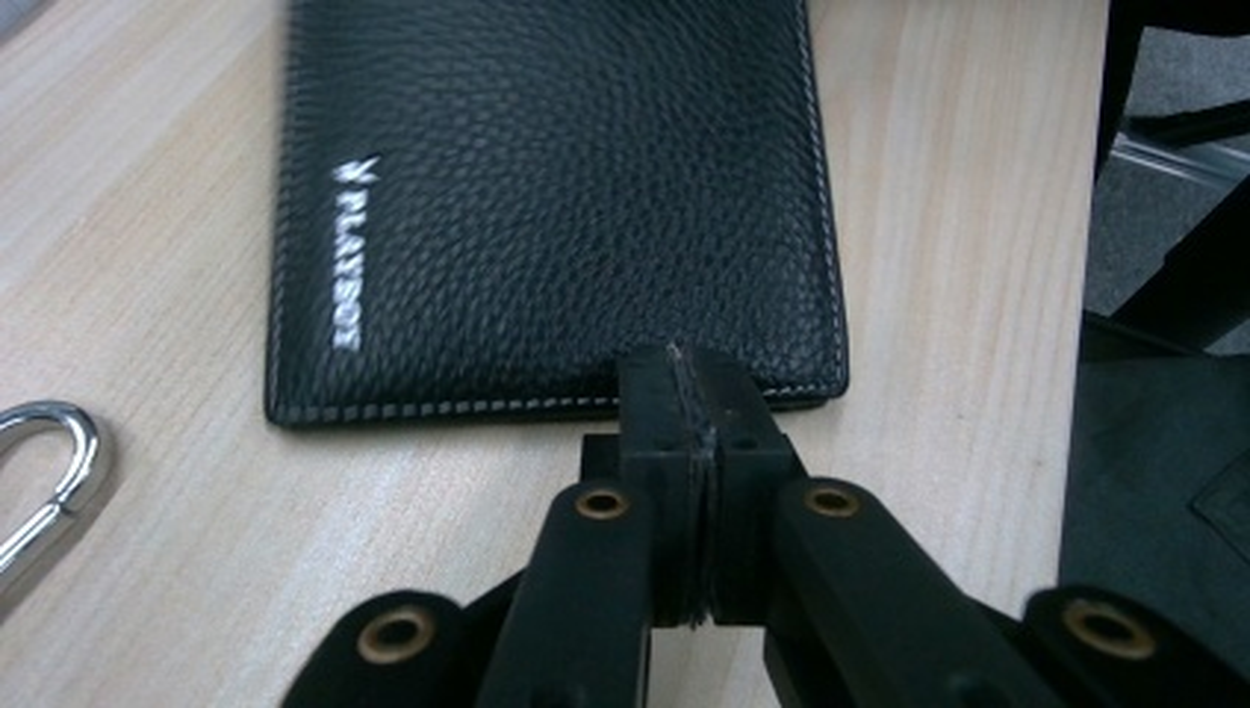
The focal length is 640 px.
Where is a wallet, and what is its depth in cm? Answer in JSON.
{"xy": [558, 210], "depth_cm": 11.9}
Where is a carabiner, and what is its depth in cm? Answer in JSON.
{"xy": [39, 417], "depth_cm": 10.3}
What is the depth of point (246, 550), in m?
0.100
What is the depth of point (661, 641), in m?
0.099
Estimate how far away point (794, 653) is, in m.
0.066
